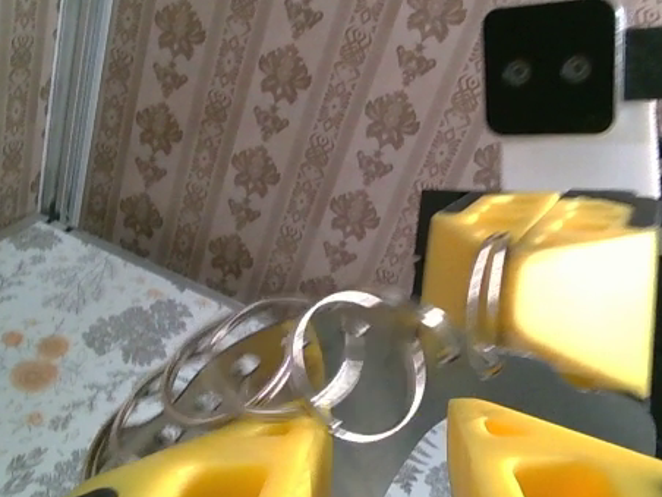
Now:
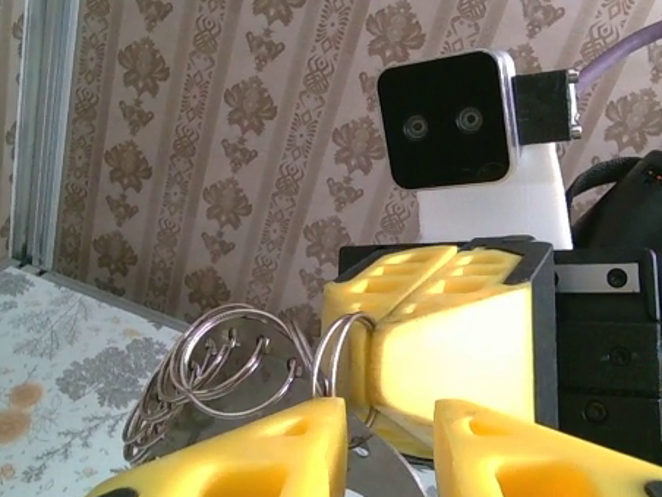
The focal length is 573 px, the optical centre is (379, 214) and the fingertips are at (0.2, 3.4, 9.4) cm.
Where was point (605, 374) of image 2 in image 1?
out of view
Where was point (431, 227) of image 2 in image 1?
[515, 179]
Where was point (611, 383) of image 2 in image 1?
out of view
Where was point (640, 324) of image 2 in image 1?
out of view
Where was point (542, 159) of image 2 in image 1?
[640, 117]
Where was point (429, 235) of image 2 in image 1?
[513, 186]
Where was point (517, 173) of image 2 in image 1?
[615, 129]
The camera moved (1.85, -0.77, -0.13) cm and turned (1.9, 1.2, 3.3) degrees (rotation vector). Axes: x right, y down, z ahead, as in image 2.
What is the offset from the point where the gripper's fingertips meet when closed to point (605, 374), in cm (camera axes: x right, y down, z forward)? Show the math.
In image 1: out of view, so can't triangulate
Estimated depth ≈ 16.0 cm
Right of the camera = (x - centre x) * depth / focal length = (605 - 379) * 16.0 / 573 = 6.3 cm
Down from the camera = (y - centre y) * depth / focal length = (374 - 214) * 16.0 / 573 = 4.5 cm
From the fingertips = (right, down, depth) - fingertips = (6.3, 4.5, 16.0) - (0.2, 3.4, 9.4) = (6.1, 1.1, 6.6) cm
Between the fingers? no
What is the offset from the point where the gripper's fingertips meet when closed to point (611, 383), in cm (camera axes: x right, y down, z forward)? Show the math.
In image 1: out of view, so can't triangulate
Estimated depth ≈ 15.9 cm
Right of the camera = (x - centre x) * depth / focal length = (611 - 379) * 15.9 / 573 = 6.4 cm
Down from the camera = (y - centre y) * depth / focal length = (383 - 214) * 15.9 / 573 = 4.7 cm
From the fingertips = (right, down, depth) - fingertips = (6.4, 4.7, 15.9) - (0.2, 3.4, 9.4) = (6.2, 1.3, 6.5) cm
Between the fingers? no
